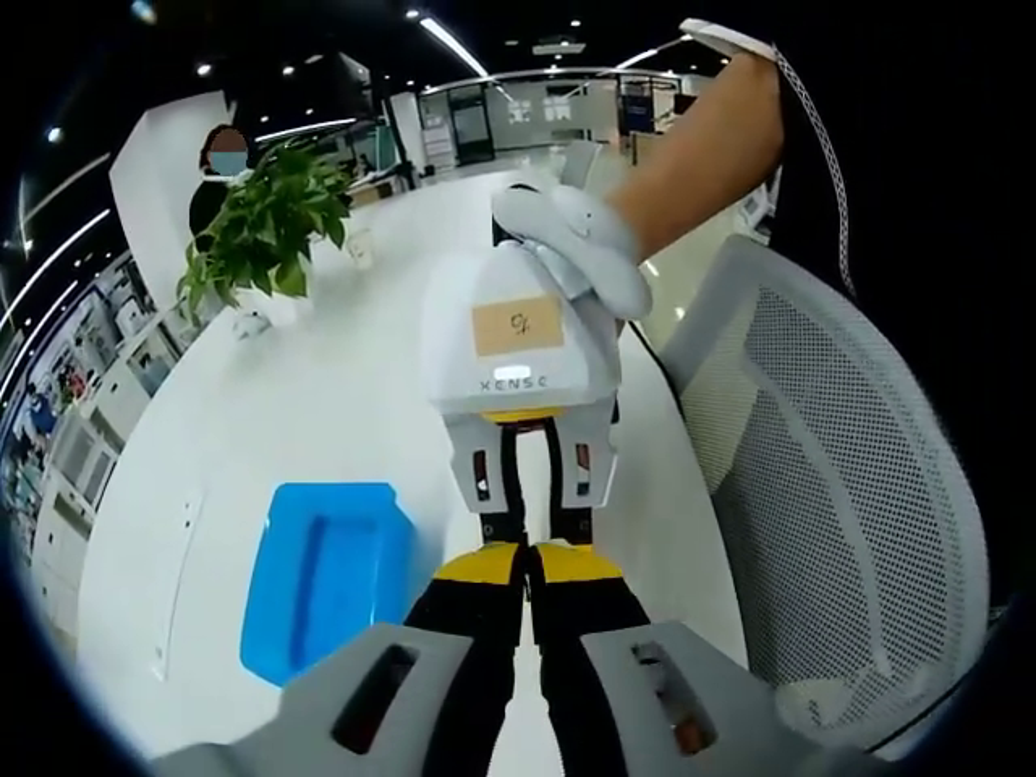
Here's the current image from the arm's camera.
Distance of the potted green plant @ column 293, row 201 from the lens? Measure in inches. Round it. 16
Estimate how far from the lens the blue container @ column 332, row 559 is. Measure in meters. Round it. 0.23
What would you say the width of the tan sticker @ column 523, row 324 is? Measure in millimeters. 14
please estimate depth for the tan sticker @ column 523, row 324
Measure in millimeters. 95
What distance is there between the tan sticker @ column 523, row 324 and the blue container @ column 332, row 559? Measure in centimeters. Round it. 26
